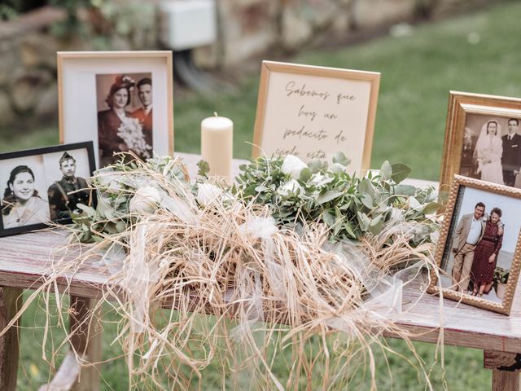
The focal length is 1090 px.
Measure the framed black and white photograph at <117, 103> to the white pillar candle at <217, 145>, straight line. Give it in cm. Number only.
20.3
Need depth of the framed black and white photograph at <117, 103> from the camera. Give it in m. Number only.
1.998
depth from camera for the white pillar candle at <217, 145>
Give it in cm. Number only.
196.7
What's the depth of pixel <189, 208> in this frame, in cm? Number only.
180.1
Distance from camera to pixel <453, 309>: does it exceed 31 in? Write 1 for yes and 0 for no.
1
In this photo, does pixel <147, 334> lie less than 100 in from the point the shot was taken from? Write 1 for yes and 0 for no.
1
